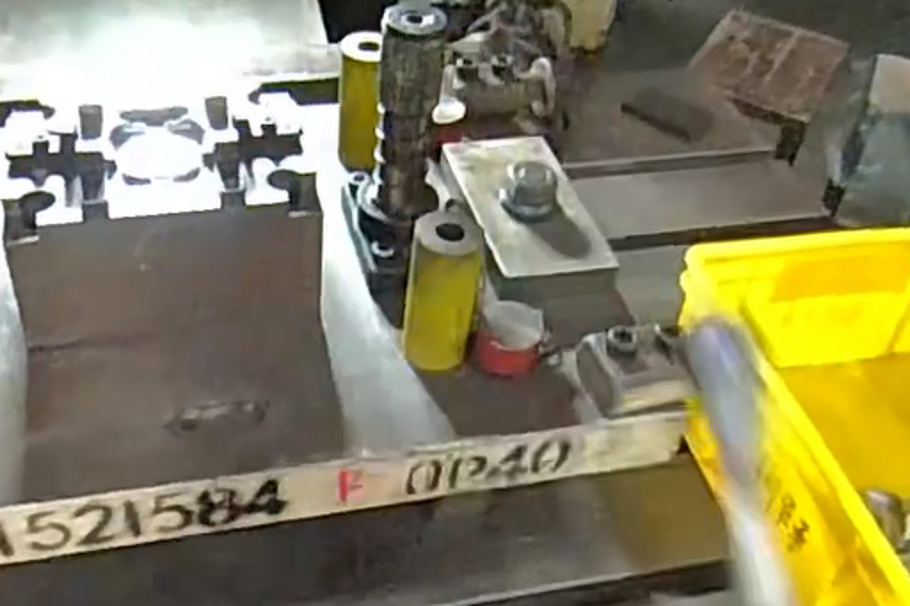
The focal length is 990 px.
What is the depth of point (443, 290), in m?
0.567
